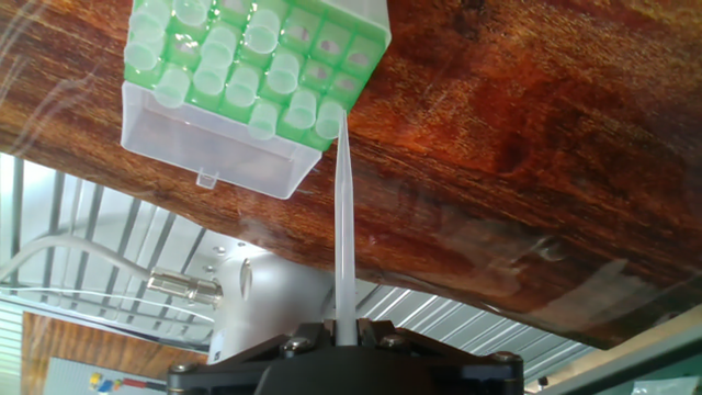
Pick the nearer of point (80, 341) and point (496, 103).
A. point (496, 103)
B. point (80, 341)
A. point (496, 103)
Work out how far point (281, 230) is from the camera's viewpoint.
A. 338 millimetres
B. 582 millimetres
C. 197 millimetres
B. 582 millimetres
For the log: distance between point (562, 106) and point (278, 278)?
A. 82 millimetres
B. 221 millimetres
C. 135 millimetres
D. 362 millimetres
D. 362 millimetres
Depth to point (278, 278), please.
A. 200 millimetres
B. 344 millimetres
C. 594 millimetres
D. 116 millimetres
C. 594 millimetres
